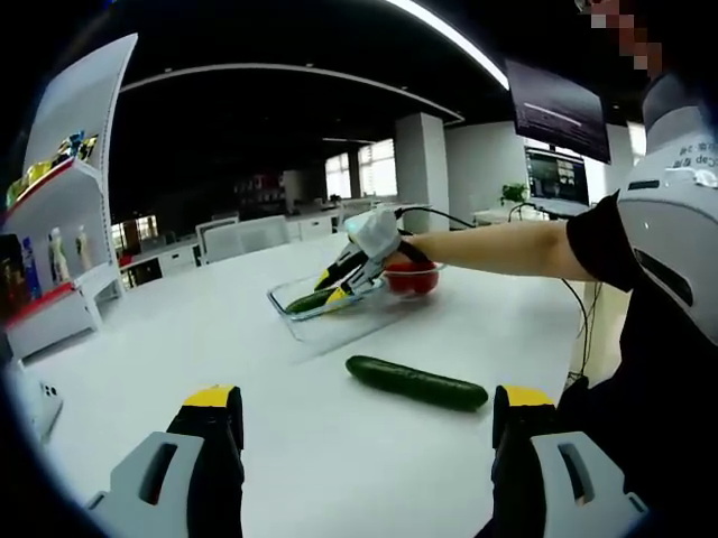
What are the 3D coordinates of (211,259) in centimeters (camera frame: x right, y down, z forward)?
(-79.2, -6.3, 101.9)

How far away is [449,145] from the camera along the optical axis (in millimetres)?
4421

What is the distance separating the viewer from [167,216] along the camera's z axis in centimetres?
268.0

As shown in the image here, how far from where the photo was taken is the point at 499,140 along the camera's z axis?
3.531 m

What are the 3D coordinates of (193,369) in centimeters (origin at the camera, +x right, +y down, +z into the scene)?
(-26.9, 15.2, 27.1)

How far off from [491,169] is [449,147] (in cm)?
113.7

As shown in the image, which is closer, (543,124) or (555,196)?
(543,124)

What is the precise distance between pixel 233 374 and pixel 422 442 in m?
0.258

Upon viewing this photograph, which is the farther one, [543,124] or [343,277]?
[543,124]

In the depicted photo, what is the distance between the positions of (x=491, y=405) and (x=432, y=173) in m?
4.257

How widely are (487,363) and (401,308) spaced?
20.1 cm

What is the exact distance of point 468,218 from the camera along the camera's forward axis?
4.544m

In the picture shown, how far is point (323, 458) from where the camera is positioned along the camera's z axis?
0.162m

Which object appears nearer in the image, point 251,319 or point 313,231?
point 251,319

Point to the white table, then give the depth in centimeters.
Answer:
(224,335), 36.8 centimeters

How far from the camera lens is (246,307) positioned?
1.576 feet

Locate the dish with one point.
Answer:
[286,302]

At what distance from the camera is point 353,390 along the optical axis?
0.250 metres

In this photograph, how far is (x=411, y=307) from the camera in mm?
433
